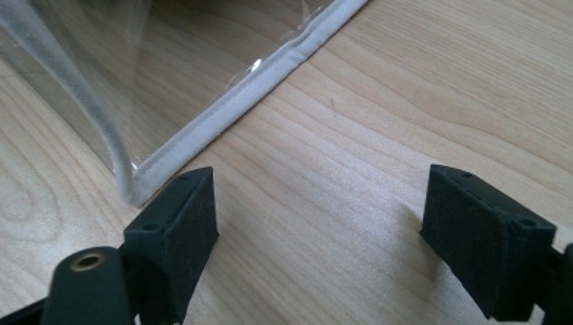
The scene depth at pixel column 260, row 133 is 126 mm.
Measured in 3D, the distance from pixel column 373, row 286 to pixel column 503, row 318 is 38 mm.
The estimated depth of pixel column 335, row 78 from the camera is 140 mm.
The range from the camera to pixel column 115, row 215 is 110 mm.
From where the picture was taken, pixel column 373, row 286 is about 97 mm away.
The distance between the lens and pixel column 503, row 318 is 63 mm.
Looking through the camera, pixel column 420, row 122 is about 127 mm away.
